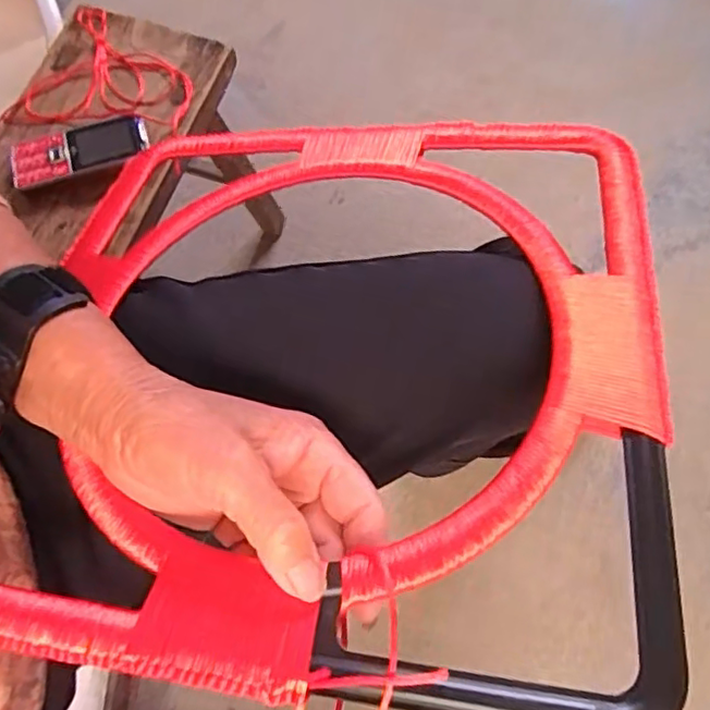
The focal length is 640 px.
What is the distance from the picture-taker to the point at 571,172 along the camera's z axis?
1043 millimetres

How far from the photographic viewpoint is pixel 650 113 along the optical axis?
1.027m

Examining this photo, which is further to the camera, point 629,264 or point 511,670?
point 511,670

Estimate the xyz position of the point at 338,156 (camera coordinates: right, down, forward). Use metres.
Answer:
(-0.011, -0.129, 0.410)

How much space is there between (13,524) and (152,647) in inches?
4.13

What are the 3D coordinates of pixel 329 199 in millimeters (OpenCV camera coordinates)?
(-40, -244, 994)

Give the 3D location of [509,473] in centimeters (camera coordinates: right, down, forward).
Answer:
(6.6, 5.0, 27.8)

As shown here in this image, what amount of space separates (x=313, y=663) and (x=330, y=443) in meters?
0.087

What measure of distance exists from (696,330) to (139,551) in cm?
83.5

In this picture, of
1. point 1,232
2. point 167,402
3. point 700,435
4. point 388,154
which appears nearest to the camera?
point 167,402

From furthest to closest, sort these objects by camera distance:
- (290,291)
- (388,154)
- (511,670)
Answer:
(511,670) → (388,154) → (290,291)

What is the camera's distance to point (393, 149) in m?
0.406

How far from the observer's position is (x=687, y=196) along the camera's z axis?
0.995 m

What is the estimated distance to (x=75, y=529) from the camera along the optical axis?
0.327m

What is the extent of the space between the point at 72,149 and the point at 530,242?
1.501 feet

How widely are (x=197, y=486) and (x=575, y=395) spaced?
168 mm

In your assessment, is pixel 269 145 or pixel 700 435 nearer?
pixel 269 145

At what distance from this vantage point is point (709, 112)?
39.85 inches

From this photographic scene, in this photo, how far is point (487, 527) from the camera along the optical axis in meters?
0.269

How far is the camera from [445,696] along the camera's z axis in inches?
9.36

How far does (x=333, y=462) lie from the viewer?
0.283 metres

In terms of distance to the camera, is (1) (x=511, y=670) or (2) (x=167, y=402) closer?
(2) (x=167, y=402)

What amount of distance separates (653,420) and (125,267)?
0.962ft
